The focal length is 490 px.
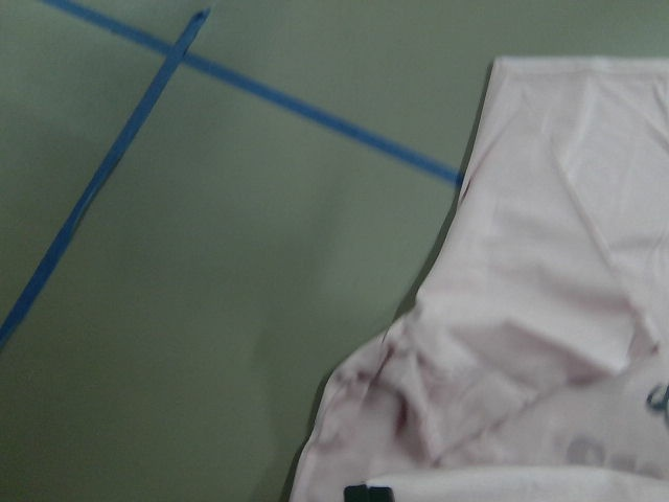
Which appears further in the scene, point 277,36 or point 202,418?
point 277,36

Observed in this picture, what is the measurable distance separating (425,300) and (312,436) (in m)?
0.108

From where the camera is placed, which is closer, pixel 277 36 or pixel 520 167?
pixel 520 167

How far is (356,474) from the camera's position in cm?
28.3

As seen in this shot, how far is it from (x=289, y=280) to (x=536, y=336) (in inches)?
6.27

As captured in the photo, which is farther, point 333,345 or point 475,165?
point 475,165

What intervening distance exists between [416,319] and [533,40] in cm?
22.6

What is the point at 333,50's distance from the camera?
1.142 ft

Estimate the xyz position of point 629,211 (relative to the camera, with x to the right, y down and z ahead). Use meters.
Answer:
(0.198, -0.028, 0.327)

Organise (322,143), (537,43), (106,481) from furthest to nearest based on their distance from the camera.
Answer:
(537,43), (322,143), (106,481)

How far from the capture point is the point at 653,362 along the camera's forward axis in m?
0.305

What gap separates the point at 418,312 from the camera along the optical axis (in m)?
0.306

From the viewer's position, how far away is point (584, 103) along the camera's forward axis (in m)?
0.343

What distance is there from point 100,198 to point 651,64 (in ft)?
1.314

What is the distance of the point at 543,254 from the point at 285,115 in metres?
0.195

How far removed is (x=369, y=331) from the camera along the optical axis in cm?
30.3

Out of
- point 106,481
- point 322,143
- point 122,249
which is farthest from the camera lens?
point 322,143

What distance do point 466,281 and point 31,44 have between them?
1.119ft

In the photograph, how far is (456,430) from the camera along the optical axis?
0.951 feet

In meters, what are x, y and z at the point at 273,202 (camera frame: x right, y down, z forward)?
(-0.041, -0.034, 0.319)

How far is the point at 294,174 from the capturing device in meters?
0.325

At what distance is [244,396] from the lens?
291 millimetres

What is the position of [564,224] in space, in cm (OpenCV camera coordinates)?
(15.2, -2.0, 32.1)
